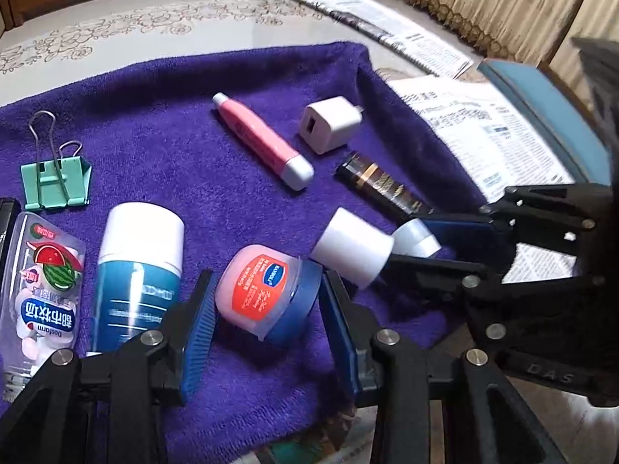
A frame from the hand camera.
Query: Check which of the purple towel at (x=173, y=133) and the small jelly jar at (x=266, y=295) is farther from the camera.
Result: The purple towel
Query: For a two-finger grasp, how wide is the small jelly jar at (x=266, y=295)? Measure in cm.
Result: 3.4 cm
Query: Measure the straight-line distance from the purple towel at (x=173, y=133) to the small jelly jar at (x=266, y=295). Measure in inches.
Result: 5.0 in
